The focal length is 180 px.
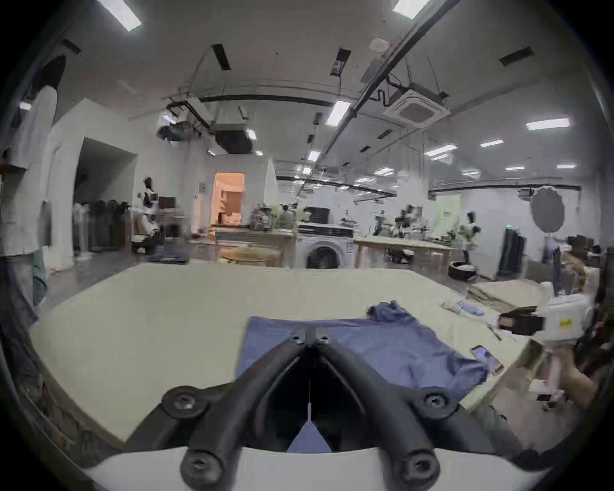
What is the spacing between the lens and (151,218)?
9.356 ft

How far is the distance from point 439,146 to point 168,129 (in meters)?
8.283

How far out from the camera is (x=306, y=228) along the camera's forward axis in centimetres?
176.7

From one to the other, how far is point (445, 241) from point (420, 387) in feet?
16.847

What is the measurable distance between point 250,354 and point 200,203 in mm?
6831

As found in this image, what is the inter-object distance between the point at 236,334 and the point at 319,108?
25.567 ft

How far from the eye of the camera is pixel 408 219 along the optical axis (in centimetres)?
429.7

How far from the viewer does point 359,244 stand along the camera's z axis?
1.909 meters

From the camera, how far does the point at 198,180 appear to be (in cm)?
538.9

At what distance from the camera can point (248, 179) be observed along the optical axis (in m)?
6.288

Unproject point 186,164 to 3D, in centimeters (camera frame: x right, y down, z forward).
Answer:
(-426.2, -290.0, 510.1)

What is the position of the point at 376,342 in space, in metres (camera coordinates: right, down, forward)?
(0.219, 0.305, 0.498)

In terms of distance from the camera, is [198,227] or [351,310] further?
[198,227]

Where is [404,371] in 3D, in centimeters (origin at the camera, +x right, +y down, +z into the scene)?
(25.8, 33.5, 36.7)

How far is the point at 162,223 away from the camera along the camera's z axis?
4.303 m

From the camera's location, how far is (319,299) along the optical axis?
813 mm

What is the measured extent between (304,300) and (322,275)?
0.413 metres

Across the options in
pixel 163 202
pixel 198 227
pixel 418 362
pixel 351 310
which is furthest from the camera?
pixel 198 227

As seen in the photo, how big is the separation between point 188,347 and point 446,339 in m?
0.839

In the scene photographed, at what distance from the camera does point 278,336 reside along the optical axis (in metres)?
0.509

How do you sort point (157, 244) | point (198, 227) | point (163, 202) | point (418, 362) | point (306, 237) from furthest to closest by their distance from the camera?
point (198, 227) → point (163, 202) → point (157, 244) → point (306, 237) → point (418, 362)

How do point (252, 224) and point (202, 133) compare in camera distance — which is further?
point (202, 133)
